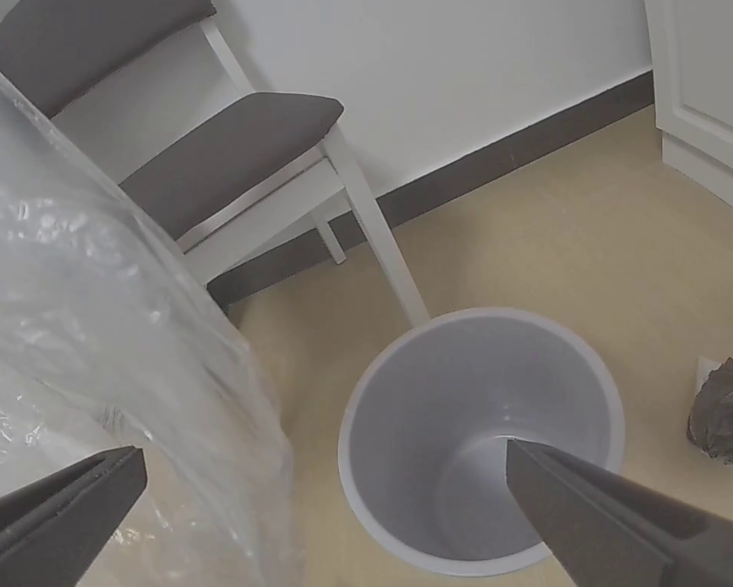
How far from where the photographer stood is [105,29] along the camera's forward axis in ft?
1.496

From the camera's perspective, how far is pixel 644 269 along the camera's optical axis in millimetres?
584

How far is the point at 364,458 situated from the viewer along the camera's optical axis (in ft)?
1.154

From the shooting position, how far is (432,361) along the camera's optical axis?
405mm

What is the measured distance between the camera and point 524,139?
85.2cm

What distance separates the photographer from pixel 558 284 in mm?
644

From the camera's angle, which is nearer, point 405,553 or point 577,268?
point 405,553

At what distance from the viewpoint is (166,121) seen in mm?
660

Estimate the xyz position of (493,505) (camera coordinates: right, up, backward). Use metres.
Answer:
(0.164, -0.267, -0.462)

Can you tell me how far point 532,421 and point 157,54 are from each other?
33.02 inches

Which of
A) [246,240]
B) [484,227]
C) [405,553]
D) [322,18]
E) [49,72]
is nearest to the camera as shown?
[405,553]

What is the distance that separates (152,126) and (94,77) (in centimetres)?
17.2

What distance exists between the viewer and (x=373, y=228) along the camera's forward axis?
47.1cm

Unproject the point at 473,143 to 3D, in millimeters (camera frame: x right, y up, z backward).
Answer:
(248, 332, -837)

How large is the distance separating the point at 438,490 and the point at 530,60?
2.720 feet

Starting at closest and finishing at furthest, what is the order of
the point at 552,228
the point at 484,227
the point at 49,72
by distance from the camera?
the point at 49,72
the point at 552,228
the point at 484,227

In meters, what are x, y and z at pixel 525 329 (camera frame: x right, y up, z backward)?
(0.146, -0.034, -0.352)

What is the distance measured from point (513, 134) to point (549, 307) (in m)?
0.444

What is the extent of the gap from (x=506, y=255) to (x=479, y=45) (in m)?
0.428

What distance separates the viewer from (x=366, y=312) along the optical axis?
77.9 centimetres

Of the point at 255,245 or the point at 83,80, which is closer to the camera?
the point at 255,245

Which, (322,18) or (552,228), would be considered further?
(552,228)

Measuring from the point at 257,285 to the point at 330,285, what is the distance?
8.29 inches
